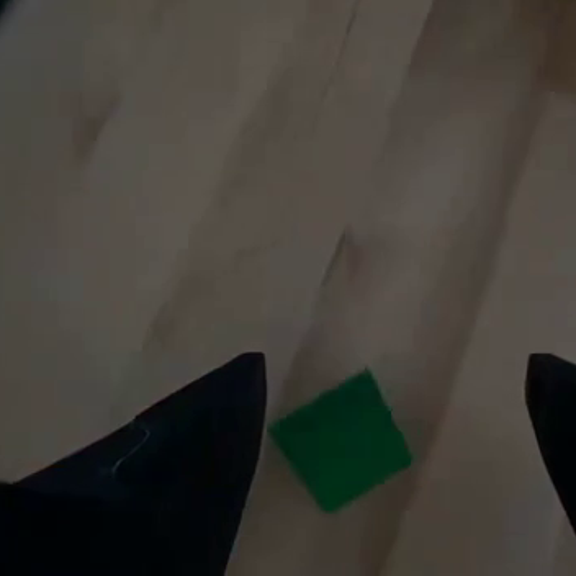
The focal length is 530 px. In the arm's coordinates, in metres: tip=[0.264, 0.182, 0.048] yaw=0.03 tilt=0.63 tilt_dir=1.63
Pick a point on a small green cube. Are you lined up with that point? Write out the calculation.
Small green cube: at (341, 439)
Where the gripper would land, going straight down: (389, 394)
Offset right in the image ≈ -0.014 m
Offset up in the image ≈ -0.014 m
Image right, in the arm's axes = (cos(yaw), sin(yaw)) = (cos(0.03), sin(0.03)) = (1.000, 0.030)
Image up, in the arm's axes = (-sin(yaw), cos(yaw)) = (-0.030, 1.000)
Move = offset right × image right + offset up × image up = -0.014 × (1.000, 0.030) + (-0.014) × (-0.030, 1.000) = (-0.014, -0.014) m
Target = tip + move = (0.264, 0.182) + (-0.014, -0.014) = (0.250, 0.168) m
Length of the move = √((-0.014)² + (-0.014)²) = 0.01980 m
Lined up (within 0.02 m)? 0.01980 < 0.02, so yes
